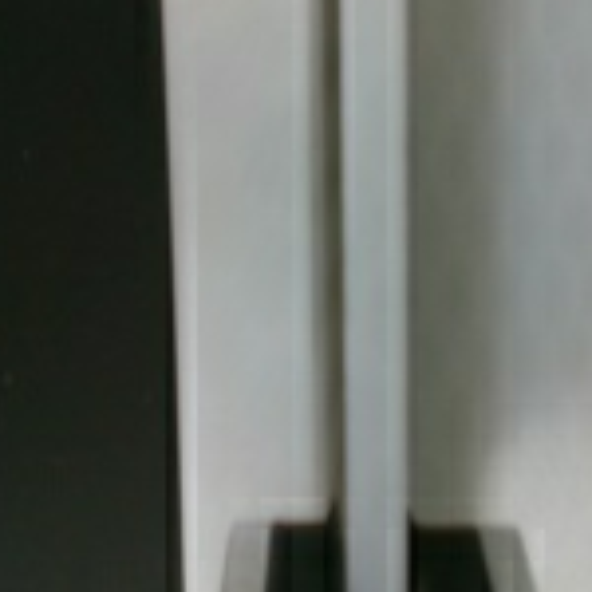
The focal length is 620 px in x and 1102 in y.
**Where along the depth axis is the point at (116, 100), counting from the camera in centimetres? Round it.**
12

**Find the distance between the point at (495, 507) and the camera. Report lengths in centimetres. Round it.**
8

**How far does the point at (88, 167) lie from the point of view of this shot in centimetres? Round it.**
13

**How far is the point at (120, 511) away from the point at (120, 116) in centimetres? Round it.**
5

